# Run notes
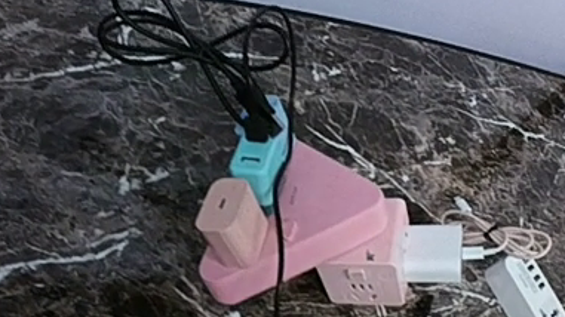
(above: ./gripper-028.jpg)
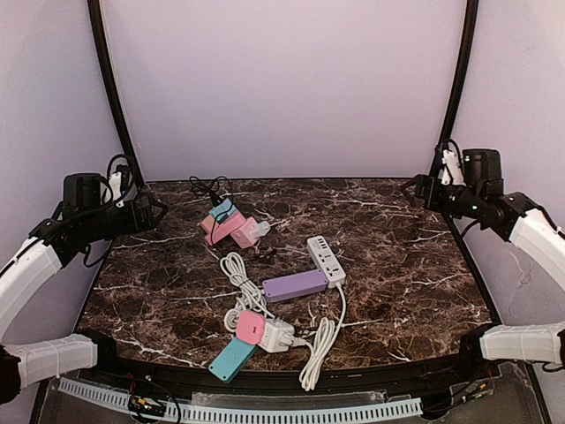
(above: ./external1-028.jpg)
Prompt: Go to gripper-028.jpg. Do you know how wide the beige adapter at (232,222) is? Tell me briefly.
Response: roughly 4.5 cm

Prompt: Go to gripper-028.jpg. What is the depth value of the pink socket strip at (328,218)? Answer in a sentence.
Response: It's about 33.2 cm away.

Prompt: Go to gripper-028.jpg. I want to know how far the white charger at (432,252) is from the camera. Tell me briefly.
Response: About 34.4 cm.

